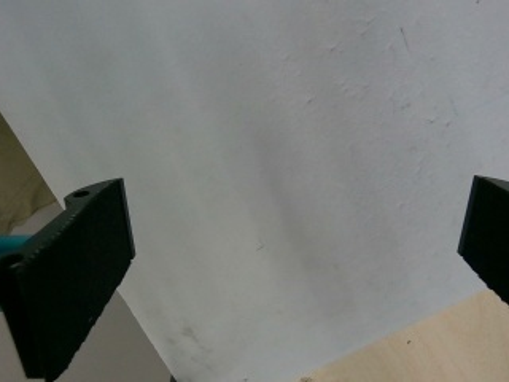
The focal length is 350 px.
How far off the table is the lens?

21.3 centimetres.

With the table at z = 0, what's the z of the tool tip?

10.5 centimetres.

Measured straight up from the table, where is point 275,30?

0.0 centimetres.

